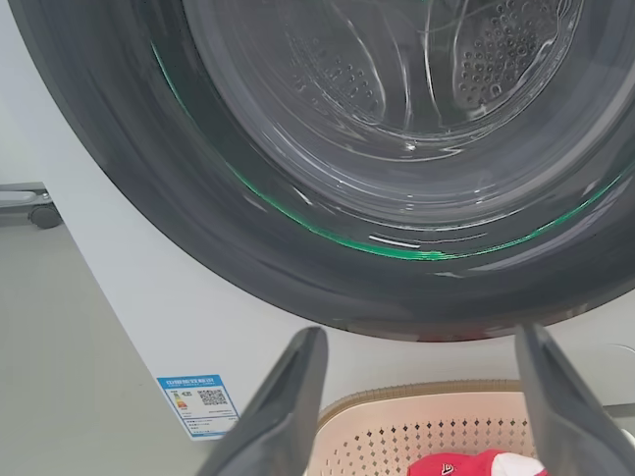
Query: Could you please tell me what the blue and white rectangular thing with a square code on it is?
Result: A label sticker
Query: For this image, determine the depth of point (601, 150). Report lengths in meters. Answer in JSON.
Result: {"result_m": 0.306}
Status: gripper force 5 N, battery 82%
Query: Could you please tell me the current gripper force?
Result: 5 N
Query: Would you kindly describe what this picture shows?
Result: A gripper is in front of a white washing machine with a dark round door, with a pale pink perforated basket holding a red and white item below it.
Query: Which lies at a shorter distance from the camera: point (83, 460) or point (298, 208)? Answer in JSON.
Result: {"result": "point (298, 208)"}
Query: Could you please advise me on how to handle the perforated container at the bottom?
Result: Grip it gently by the rim and keep it level so that nothing falls out.
